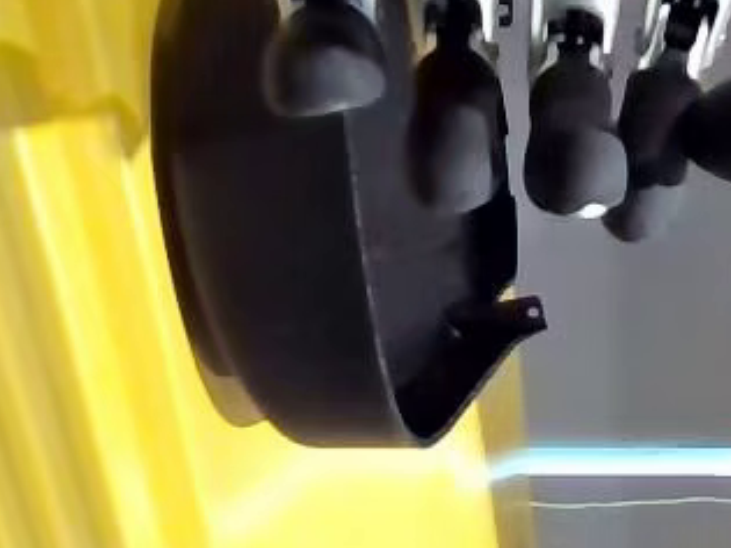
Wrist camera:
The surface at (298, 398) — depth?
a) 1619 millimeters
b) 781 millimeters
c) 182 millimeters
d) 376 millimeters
c)
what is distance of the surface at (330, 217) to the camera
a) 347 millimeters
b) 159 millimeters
b)
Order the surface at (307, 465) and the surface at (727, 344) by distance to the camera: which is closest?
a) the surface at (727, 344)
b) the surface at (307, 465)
b)
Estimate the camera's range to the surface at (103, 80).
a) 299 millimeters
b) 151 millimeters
b)
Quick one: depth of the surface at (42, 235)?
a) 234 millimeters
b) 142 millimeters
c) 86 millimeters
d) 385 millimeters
b)
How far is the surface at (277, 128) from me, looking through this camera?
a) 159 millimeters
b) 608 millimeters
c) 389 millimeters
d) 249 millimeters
a)
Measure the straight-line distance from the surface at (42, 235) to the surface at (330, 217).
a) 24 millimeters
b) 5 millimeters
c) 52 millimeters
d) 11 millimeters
c)
